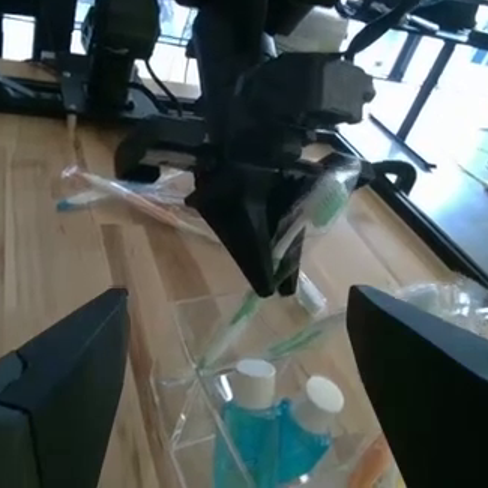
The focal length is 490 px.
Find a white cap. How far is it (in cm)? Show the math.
Position in the image: (253, 377)
Endpoints: (253, 359), (253, 409)
Span in the image = 409 - 359 = 50 px
True span ≈ 2.6 cm
Depth = focal length × true span / span in the image = 490 × 2.6 / 50 = 25.5 cm
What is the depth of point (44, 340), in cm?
7.8
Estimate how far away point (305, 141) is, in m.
0.317
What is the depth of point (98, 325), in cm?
8.4
